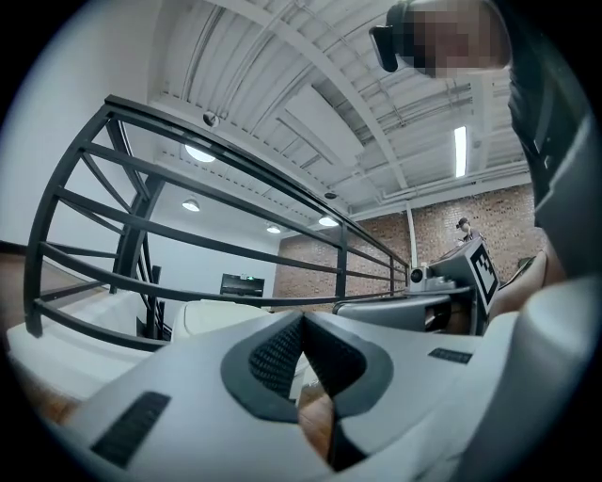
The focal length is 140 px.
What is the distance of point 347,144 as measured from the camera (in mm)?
2484

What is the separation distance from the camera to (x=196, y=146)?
0.450m

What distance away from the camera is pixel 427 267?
0.453 ft

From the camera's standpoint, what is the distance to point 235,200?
0.547m

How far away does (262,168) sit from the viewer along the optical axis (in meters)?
0.645

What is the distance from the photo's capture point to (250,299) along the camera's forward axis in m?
0.581

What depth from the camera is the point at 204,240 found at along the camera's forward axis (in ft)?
1.473
